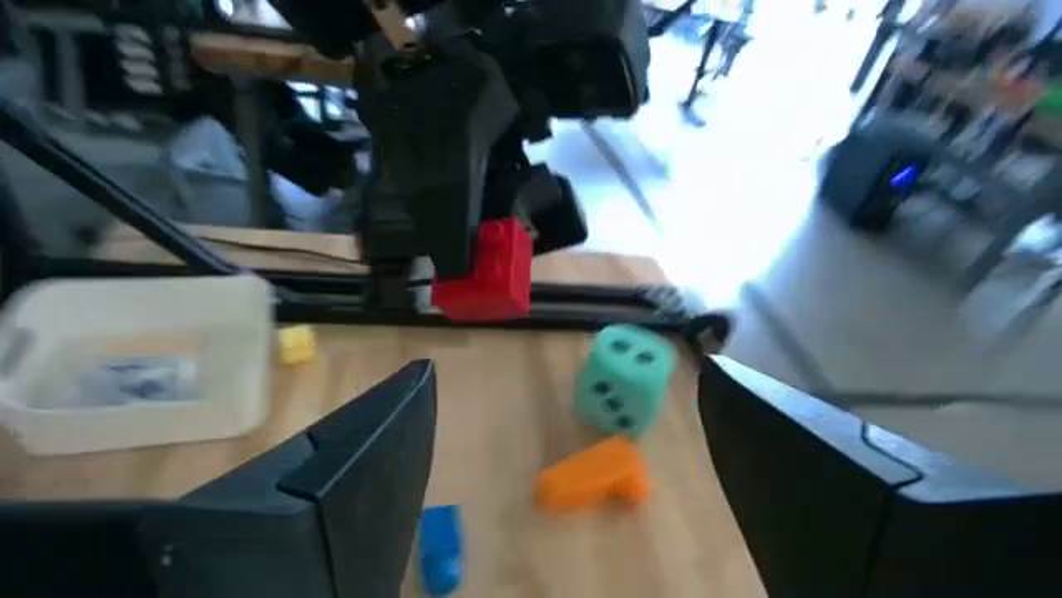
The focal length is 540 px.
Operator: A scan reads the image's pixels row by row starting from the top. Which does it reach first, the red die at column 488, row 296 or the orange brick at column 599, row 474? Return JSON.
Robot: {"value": "the red die"}
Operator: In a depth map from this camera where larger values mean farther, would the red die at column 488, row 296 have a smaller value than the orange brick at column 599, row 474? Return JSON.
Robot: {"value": "yes"}
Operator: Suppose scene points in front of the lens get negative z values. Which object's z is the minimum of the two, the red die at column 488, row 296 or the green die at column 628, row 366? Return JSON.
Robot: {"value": "the green die"}
